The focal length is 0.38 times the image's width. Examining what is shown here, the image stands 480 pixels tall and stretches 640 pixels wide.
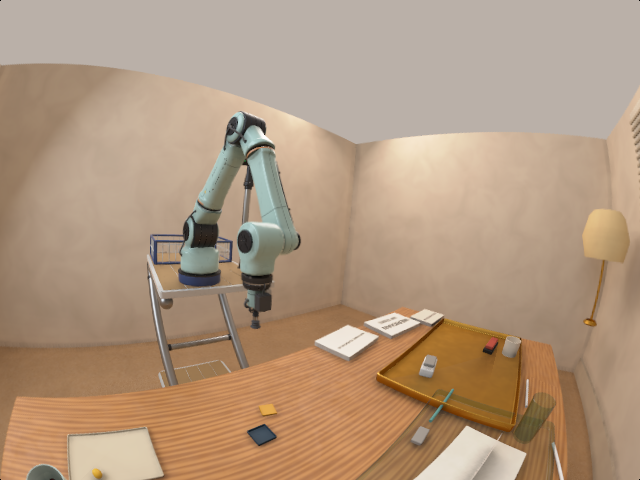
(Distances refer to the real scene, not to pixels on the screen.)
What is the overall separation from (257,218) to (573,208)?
10.912 feet

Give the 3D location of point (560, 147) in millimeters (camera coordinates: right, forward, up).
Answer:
(2477, 1449, 953)

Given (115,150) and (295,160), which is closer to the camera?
(115,150)

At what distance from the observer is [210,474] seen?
273 mm

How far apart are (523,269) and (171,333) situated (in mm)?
3558

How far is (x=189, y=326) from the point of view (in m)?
2.017

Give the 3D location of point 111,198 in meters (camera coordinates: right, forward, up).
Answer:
(-1.687, 1.412, 0.336)

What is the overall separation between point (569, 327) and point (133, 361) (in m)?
4.055

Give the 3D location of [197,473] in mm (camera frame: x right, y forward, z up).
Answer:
(-240, 265, -457)

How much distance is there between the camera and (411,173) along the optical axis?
9.171 ft

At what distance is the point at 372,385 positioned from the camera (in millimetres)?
658

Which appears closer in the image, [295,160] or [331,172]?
[295,160]

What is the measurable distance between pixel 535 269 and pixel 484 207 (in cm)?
87.7

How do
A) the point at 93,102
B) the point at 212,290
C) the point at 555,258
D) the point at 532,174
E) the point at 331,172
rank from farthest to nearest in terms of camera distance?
the point at 331,172
the point at 532,174
the point at 555,258
the point at 93,102
the point at 212,290

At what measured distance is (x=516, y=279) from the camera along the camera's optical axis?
6.177ft

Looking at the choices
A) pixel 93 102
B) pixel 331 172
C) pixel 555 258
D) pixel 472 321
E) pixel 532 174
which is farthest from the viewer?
pixel 331 172

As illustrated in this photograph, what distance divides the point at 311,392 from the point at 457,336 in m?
0.808

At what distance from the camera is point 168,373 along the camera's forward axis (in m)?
0.882

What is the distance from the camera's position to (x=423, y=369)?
2.262 ft

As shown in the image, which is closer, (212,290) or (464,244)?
(212,290)

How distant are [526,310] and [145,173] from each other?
3828 mm

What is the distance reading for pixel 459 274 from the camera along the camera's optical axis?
236.2cm

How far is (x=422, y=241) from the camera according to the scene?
8.871 feet
